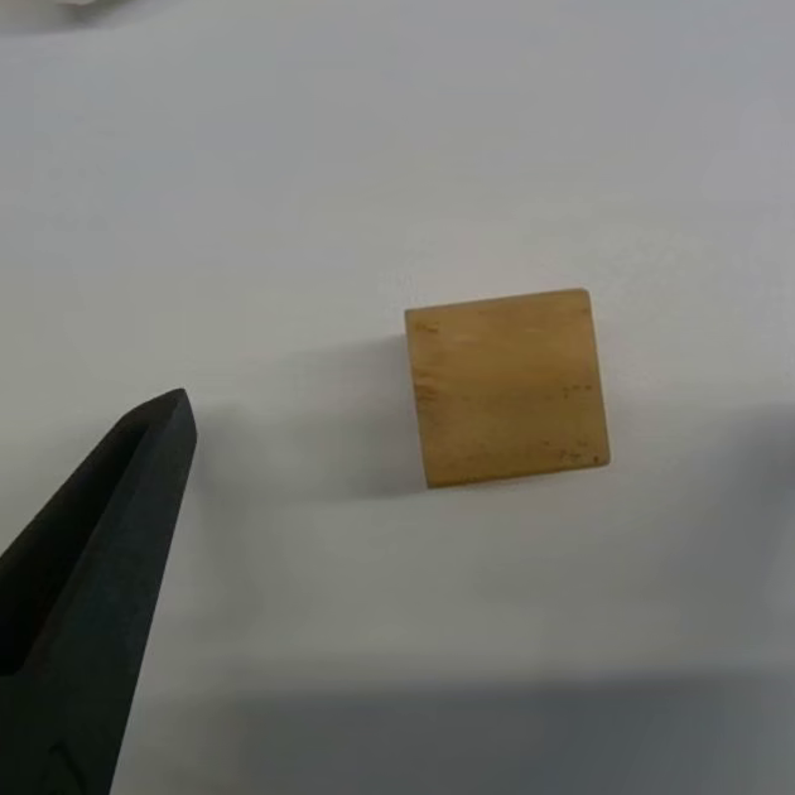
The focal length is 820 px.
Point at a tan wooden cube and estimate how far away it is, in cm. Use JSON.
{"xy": [506, 388], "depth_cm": 12.4}
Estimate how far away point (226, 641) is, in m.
0.15
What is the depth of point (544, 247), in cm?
15.1
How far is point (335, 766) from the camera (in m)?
0.15
